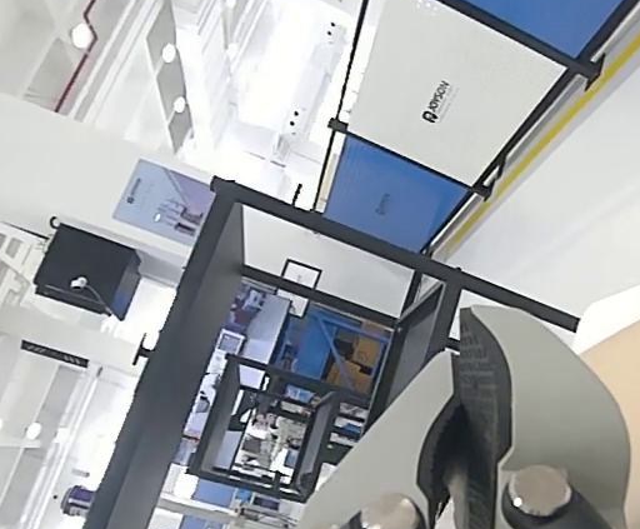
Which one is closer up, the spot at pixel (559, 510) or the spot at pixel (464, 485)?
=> the spot at pixel (559, 510)
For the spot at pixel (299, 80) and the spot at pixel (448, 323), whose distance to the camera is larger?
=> the spot at pixel (299, 80)
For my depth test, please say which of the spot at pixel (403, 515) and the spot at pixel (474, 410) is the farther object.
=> the spot at pixel (474, 410)
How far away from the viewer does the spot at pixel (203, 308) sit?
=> 911 mm
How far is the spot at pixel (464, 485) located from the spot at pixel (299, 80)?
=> 5377 mm
